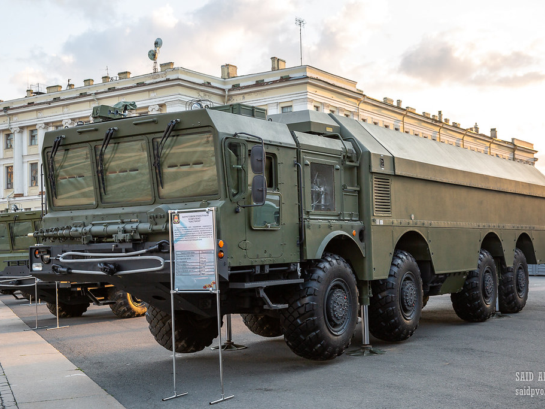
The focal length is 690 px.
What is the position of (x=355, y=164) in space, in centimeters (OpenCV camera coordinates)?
(126, -60, 1043)

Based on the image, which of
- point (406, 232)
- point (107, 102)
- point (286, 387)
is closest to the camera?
point (286, 387)

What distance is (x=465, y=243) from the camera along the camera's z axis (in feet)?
42.2

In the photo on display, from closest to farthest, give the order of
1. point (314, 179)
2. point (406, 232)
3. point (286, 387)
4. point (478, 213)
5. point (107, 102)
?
point (286, 387) < point (314, 179) < point (406, 232) < point (478, 213) < point (107, 102)

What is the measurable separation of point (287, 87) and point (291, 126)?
5307 cm

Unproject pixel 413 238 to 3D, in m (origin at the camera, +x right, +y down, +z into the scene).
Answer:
(2.37, 0.58, 11.67)

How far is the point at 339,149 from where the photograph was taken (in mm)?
10099

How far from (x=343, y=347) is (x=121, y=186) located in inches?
143

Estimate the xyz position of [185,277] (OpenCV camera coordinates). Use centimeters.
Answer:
(-96, 80, 762)

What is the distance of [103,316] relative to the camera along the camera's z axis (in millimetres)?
17947

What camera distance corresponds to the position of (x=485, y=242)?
14350mm

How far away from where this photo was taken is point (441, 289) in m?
12.5

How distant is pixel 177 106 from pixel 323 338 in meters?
54.5

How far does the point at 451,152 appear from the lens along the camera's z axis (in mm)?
13586

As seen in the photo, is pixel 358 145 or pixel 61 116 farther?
pixel 61 116

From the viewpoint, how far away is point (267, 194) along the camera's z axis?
850cm

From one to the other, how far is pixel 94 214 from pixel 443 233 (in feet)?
20.8

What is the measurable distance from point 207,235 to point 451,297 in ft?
25.7

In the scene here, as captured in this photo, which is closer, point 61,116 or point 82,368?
point 82,368

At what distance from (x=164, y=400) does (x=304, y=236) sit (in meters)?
2.75

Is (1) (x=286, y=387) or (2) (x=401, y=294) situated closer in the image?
(1) (x=286, y=387)

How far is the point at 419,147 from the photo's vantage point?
40.8 ft

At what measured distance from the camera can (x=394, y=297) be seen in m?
10.6
